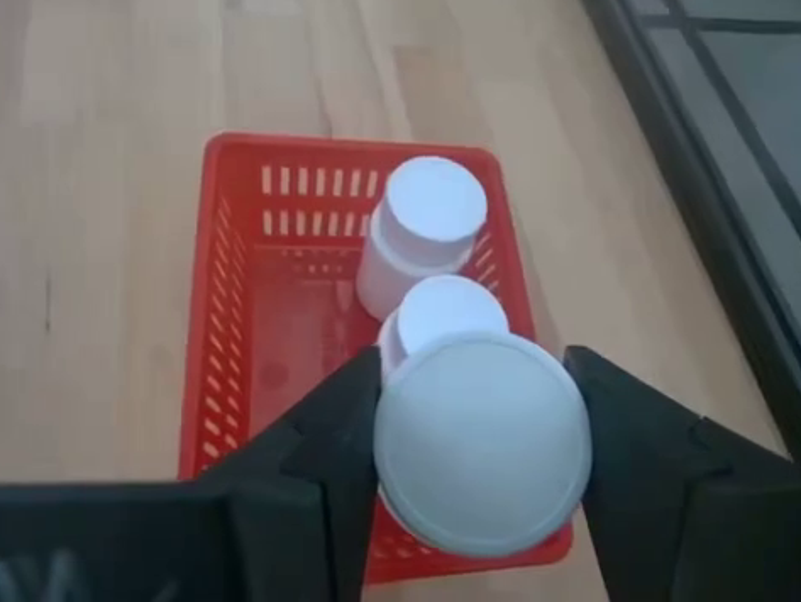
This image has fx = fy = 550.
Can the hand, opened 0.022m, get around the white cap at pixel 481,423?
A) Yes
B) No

B

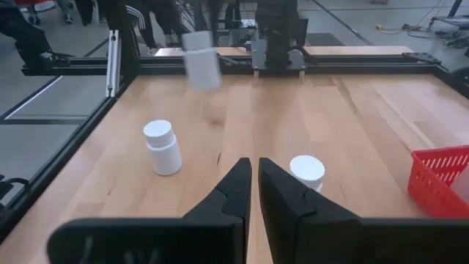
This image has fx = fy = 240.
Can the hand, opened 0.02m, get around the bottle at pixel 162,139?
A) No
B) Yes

A

